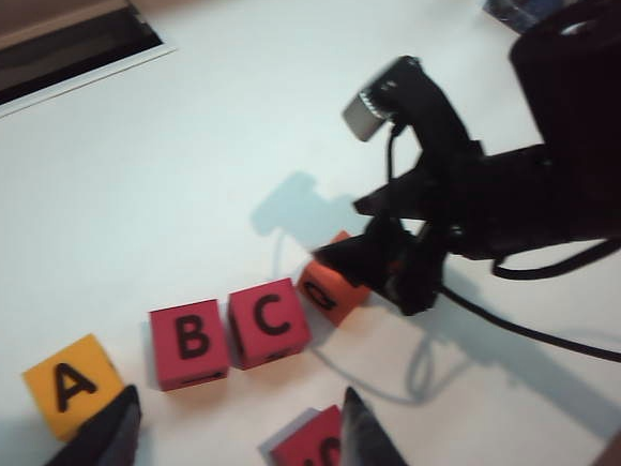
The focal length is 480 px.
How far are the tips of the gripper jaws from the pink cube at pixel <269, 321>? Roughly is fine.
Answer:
Estimated at 11 in.
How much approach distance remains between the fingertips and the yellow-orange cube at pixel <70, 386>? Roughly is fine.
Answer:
Approx. 6 in.
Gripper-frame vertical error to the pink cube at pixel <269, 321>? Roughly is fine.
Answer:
For the arm to point straight at the pink cube at pixel <269, 321>, its up/down shift in the end effector's frame is 7 in down.
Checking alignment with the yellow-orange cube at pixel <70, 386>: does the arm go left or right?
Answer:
Left, I think.
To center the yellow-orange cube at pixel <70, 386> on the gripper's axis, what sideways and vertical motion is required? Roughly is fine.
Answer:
You'd move 5 in to the left and 7 in down.
